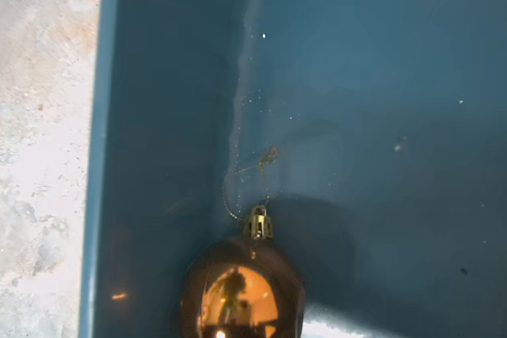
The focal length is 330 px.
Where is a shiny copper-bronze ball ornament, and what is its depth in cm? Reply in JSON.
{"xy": [242, 295], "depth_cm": 11.9}
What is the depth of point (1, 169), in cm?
19.5
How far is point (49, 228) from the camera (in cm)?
18.7
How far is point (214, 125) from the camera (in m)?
0.14
